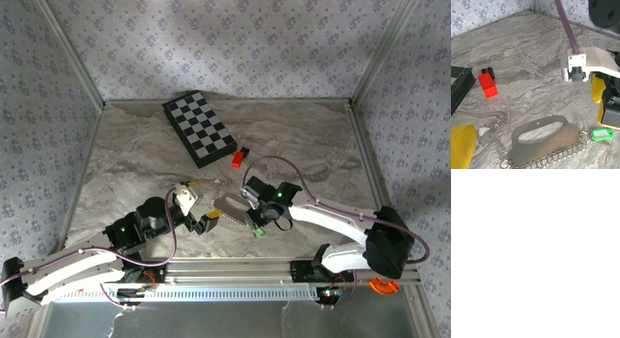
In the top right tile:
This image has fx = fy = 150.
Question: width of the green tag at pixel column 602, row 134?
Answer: around 2.2 centimetres

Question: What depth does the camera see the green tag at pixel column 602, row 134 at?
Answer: around 31.2 centimetres

